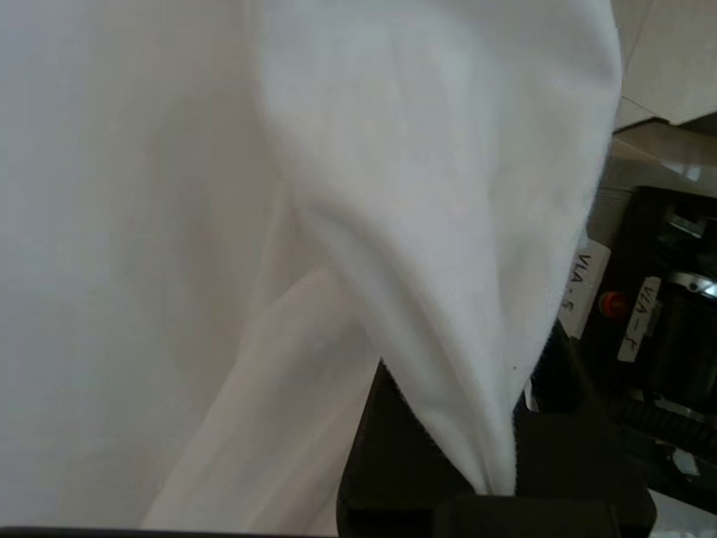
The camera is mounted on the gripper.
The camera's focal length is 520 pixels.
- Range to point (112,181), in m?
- ~0.179 metres
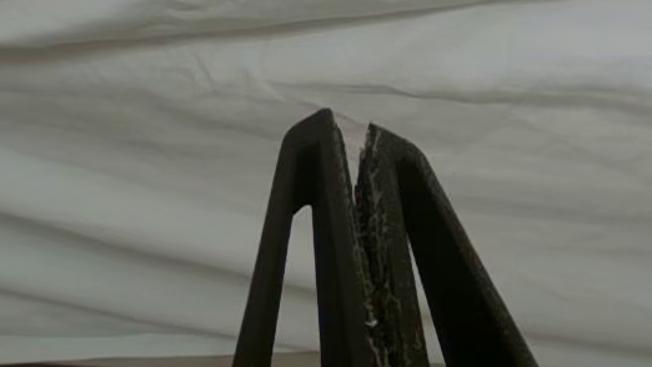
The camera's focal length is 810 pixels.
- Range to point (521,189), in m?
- ~0.378 metres
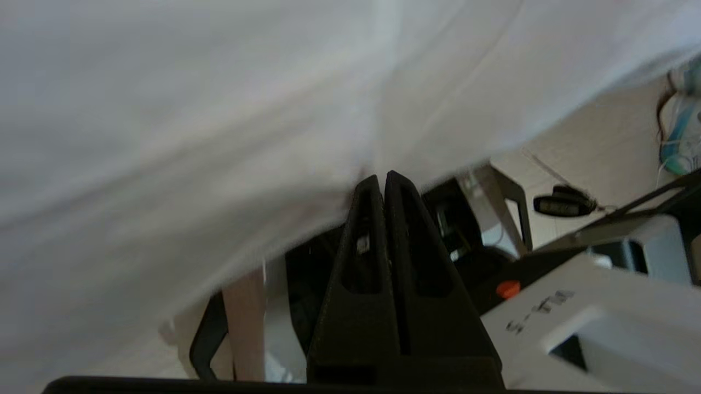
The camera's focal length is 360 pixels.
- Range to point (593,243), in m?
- ~0.304 metres
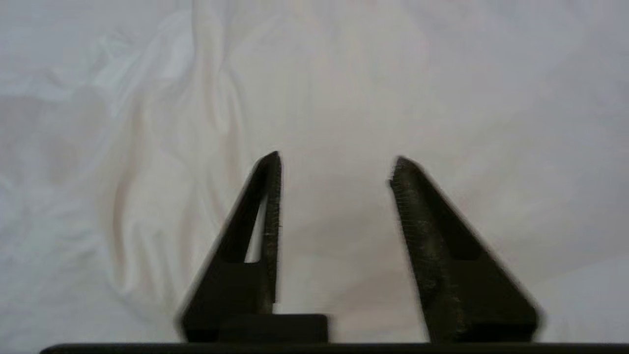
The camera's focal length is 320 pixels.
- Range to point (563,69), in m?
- ~0.245 metres
